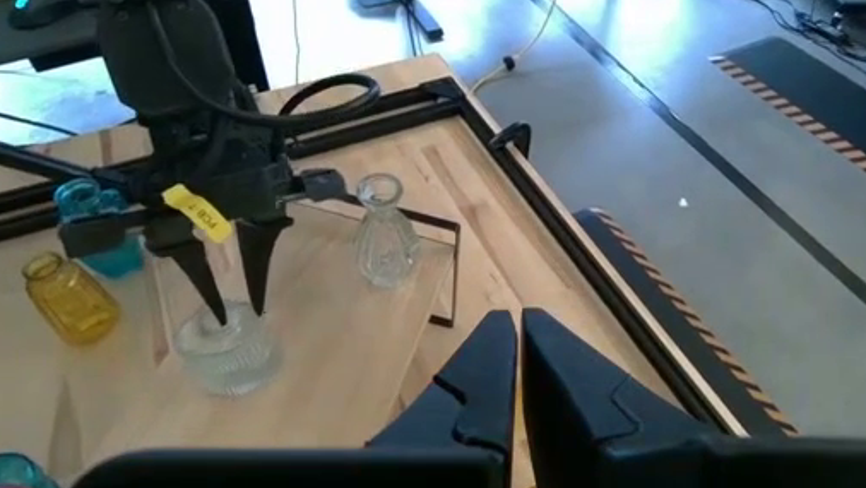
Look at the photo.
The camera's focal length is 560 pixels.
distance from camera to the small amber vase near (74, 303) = 59.4 cm
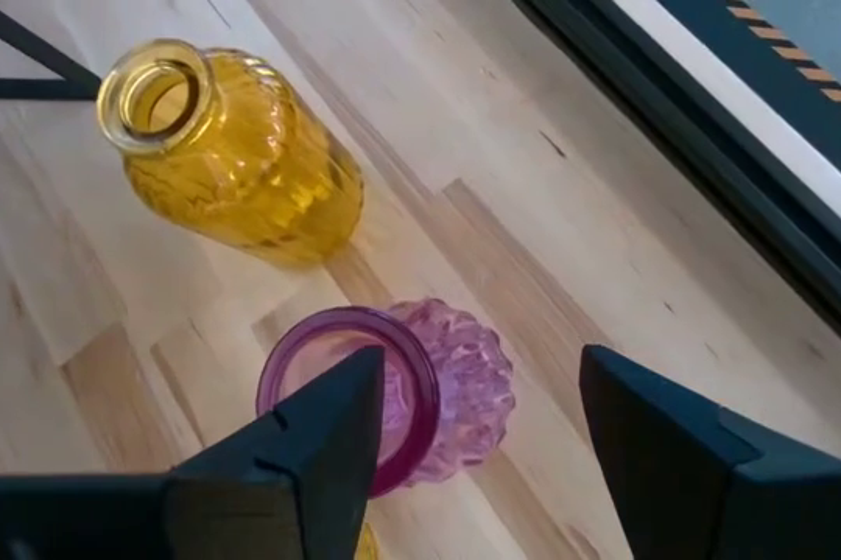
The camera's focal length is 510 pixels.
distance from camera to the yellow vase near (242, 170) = 14.9 cm
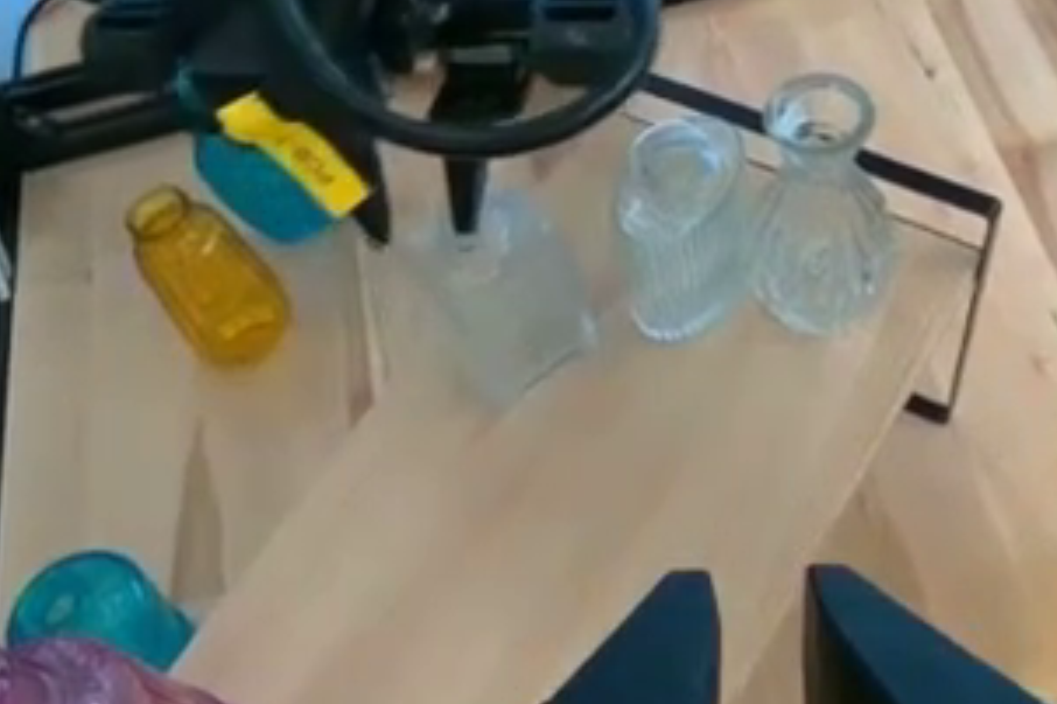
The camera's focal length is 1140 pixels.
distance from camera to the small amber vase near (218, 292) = 64.4 cm
